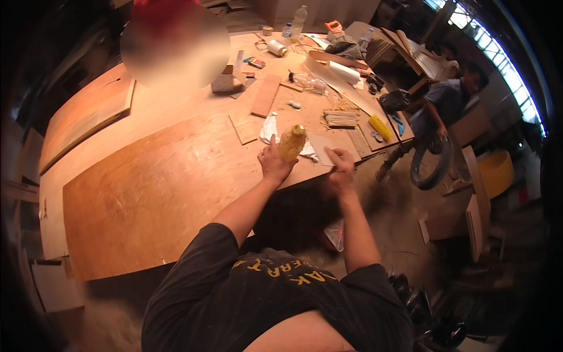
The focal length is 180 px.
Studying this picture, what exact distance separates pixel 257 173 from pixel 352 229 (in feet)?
1.53

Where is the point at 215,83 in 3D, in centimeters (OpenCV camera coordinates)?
(-32.2, -47.6, 78.3)

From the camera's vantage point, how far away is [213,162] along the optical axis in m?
0.73

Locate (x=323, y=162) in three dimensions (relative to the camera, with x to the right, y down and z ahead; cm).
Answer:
(11.6, -4.1, 46.3)

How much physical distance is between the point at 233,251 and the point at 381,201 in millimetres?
1884

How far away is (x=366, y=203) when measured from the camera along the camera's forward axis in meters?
1.70

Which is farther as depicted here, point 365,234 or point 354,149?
point 354,149

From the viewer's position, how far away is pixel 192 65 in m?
0.87

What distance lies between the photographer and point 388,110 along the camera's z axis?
100.9cm

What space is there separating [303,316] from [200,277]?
6.09 inches

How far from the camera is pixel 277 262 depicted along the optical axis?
41.8cm

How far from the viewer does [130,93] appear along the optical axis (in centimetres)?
71.4

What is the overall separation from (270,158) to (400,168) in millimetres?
2044

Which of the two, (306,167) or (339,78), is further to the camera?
(339,78)

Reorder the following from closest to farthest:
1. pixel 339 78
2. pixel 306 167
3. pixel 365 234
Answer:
pixel 365 234 < pixel 306 167 < pixel 339 78

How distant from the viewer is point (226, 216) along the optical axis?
14.99 inches

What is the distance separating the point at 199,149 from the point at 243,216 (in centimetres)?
46.3

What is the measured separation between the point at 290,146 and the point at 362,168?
1478 mm

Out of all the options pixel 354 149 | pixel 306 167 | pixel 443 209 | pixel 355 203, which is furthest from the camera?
pixel 443 209

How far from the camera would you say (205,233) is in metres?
0.33

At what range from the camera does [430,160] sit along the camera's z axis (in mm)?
1972

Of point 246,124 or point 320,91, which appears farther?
point 320,91

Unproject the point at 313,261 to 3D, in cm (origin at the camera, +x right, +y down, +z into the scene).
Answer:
(29.8, 73.0, 143.3)
